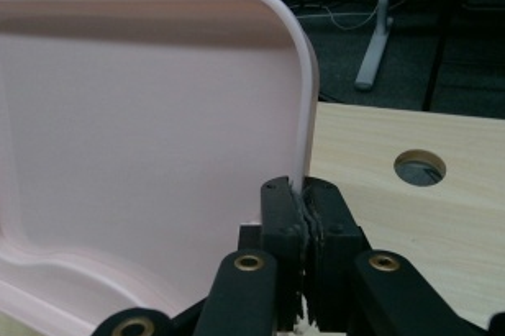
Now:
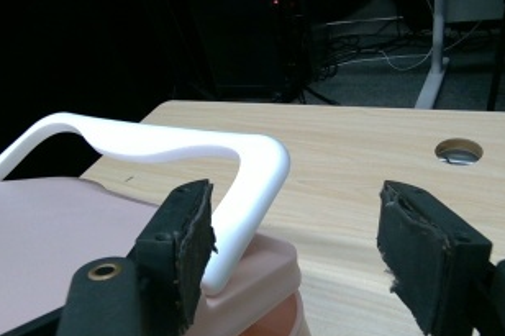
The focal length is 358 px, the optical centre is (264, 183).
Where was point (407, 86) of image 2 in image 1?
[351, 47]
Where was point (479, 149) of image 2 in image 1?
[441, 164]
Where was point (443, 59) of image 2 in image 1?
[387, 20]
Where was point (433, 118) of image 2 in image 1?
[391, 121]
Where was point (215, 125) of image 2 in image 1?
hidden
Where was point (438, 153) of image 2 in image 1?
[397, 167]
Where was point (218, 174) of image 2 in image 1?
hidden
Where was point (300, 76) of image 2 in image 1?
hidden
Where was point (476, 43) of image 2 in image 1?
[419, 2]
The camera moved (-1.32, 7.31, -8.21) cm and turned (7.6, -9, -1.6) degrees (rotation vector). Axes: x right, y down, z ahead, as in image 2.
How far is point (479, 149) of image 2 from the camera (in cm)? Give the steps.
Match in image 1: (441, 164)
Lens distortion: small
With the camera's turn undone = (441, 164) rotated by (-7.6, 9, 1.6) degrees = (518, 218)
Parallax in y = 218 - 149 = 69 px
Pixels from centre = 218 - 183 = 35 px
Depth = (focal length · move down - pixels from centre · move ahead) / parallax = (358 · 7.31 - 35 · (-8.21)) / 69 = (2616.98 - (-287.35)) / 69 = 2904.33 / 69 = 42.1 cm
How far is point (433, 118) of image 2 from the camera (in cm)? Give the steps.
Match in image 1: (391, 121)
Lens distortion: small
With the camera's turn undone = (391, 121) rotated by (-7.6, 9, 1.6) degrees = (457, 171)
Parallax in y = 171 - 118 = 53 px
Pixels from centre = 171 - 183 = -12 px
Depth = (focal length · move down - pixels from centre · move ahead) / parallax = (358 · 7.31 - (-12) · (-8.21)) / 53 = (2616.98 - 98.52) / 53 = 2518.46 / 53 = 47.5 cm
